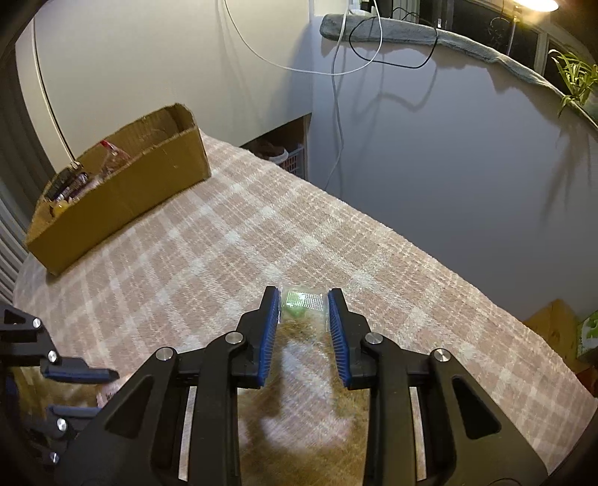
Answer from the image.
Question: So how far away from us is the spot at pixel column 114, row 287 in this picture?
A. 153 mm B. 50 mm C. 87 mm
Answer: A

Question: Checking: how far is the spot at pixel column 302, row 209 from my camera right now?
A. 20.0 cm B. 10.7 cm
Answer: A

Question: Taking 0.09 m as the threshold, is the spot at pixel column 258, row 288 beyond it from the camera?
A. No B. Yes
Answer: B

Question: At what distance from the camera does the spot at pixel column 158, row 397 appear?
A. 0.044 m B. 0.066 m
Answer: A

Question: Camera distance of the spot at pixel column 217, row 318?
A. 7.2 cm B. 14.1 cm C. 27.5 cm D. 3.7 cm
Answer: B

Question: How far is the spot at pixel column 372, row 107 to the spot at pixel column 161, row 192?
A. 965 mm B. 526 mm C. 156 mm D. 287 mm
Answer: B

